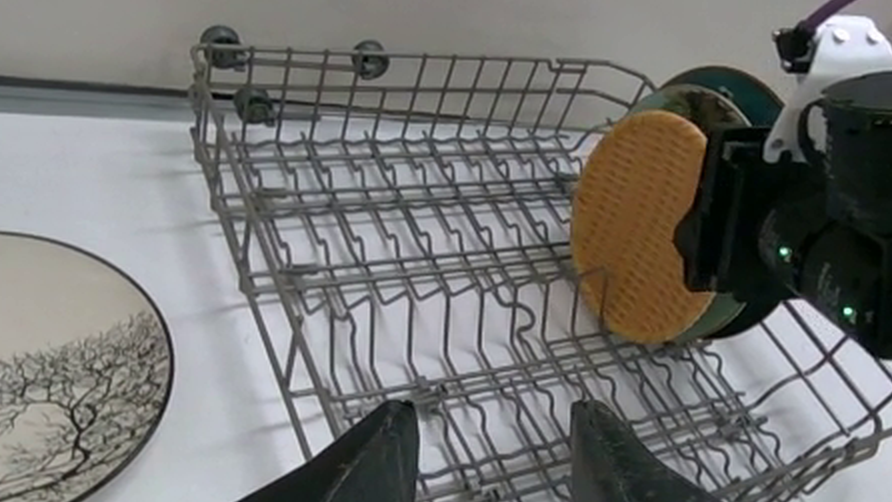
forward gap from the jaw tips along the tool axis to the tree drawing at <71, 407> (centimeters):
17
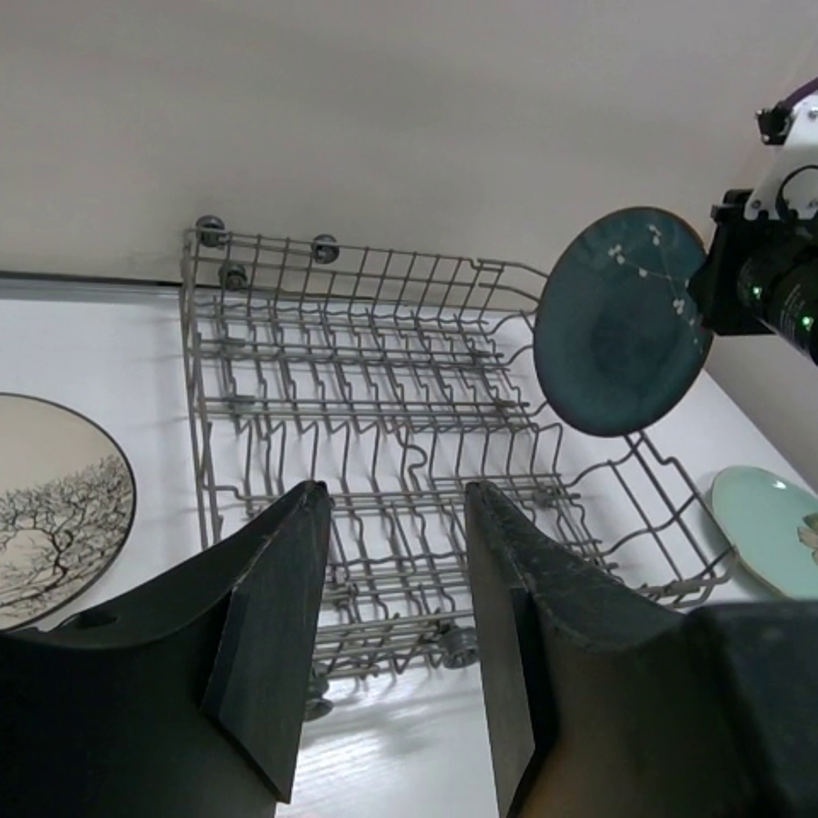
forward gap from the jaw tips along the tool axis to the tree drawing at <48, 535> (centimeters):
15
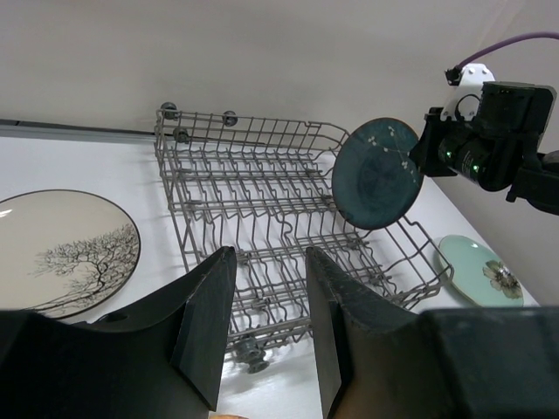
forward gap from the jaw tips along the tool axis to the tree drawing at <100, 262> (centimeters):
16
